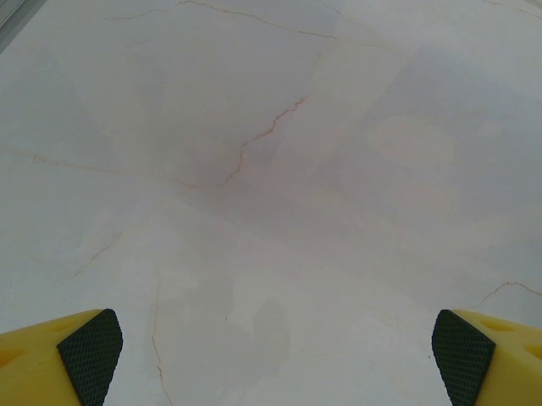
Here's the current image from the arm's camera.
Of the spot at pixel (257, 360) and the spot at pixel (15, 357), the one in front from the camera's view is the spot at pixel (15, 357).
Seen from the camera, the spot at pixel (428, 362) lies at a depth of 22.3 cm.
The spot at pixel (210, 178) is at a depth of 23.1 cm.
In camera coordinates, the spot at pixel (469, 123) has a depth of 28.3 cm.
From the lens, the spot at pixel (13, 319) is about 18.9 cm away.
The distance between the camera and the spot at pixel (412, 135) comes out to 26.9 cm.
